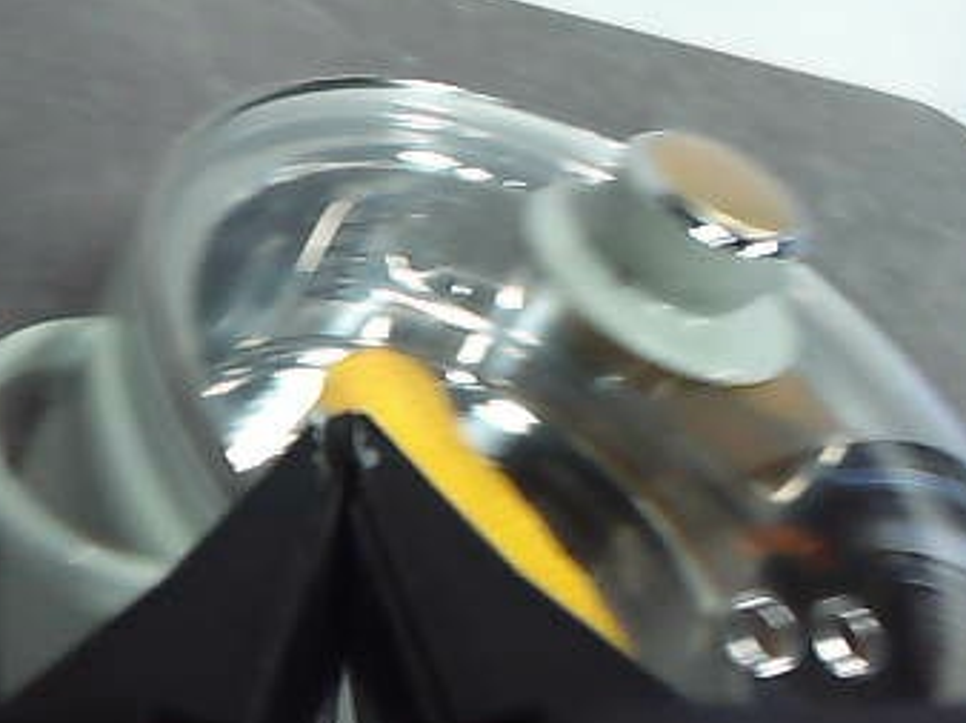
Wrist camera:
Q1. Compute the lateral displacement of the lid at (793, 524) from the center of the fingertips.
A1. Right: 0.122 meters.

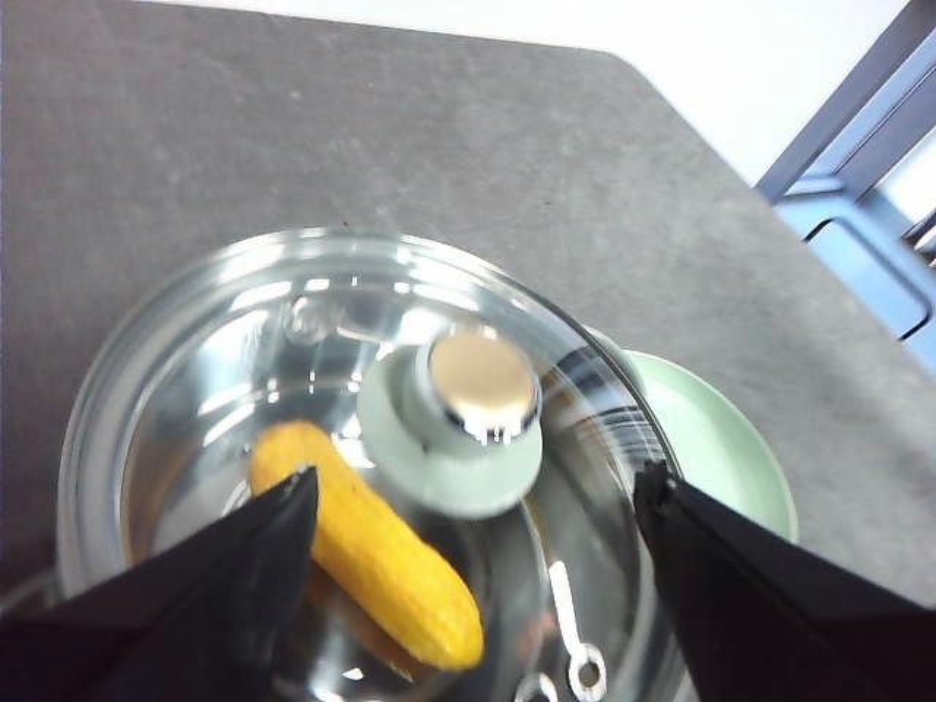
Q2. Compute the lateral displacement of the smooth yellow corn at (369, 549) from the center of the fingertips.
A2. Left: 0.046 meters.

